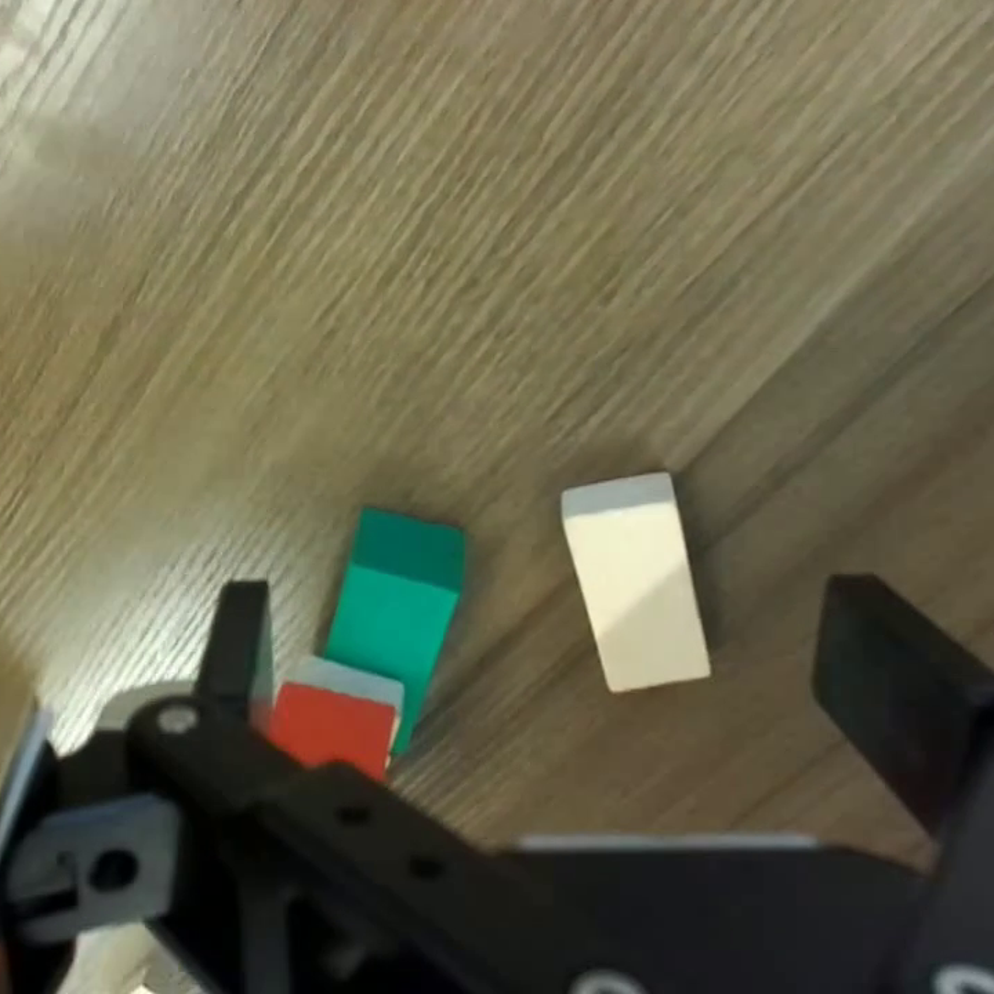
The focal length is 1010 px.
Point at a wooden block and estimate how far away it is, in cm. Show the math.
Pixel: (641, 594)
Edge pixels: (582, 595), (690, 572)
Span in the image = √((690 − 582)² + (595 − 572)²) = 110 px
Real span ≈ 2.9 cm
Distance from the camera = focal length × real span ÷ span in the image = 1010 × 2.9 ÷ 110 = 26.6 cm
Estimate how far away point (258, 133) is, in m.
0.236
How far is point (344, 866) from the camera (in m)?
0.084
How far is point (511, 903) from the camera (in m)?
0.078
